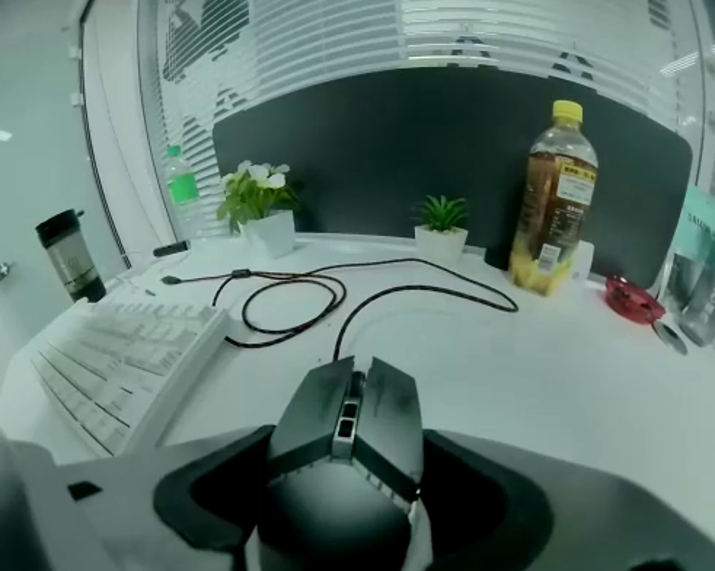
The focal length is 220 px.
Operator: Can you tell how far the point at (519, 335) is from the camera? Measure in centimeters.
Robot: Around 15.7 centimeters.
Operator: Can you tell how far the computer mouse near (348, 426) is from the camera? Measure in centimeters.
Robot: Around 8.5 centimeters.
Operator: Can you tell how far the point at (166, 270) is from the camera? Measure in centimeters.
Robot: Around 36.4 centimeters.
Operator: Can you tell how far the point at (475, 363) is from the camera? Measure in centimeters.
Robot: Around 13.6 centimeters.
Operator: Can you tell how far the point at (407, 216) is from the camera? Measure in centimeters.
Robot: Around 31.9 centimeters.
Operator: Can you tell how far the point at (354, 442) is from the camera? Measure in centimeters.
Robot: Around 7.7 centimeters.
